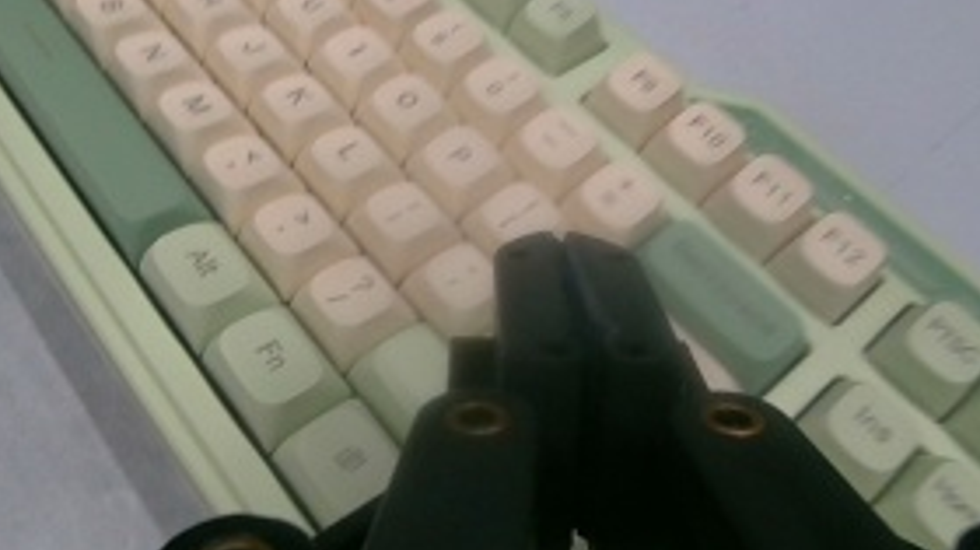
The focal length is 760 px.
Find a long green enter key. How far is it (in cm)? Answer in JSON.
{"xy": [722, 306], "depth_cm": 14.6}
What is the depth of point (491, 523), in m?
0.059
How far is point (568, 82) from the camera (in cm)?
18.3
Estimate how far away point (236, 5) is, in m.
0.178
